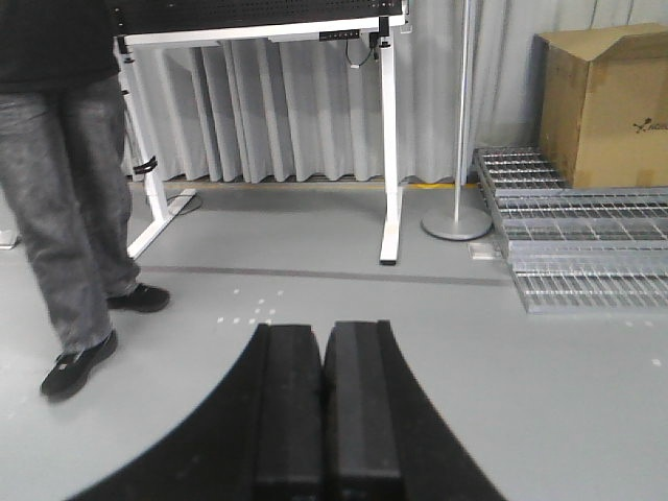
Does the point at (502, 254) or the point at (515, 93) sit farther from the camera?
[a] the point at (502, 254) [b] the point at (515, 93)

b

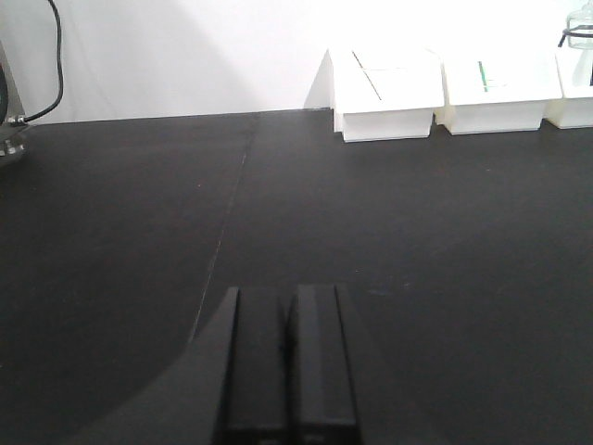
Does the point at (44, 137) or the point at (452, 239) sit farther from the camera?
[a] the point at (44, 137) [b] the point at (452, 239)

a

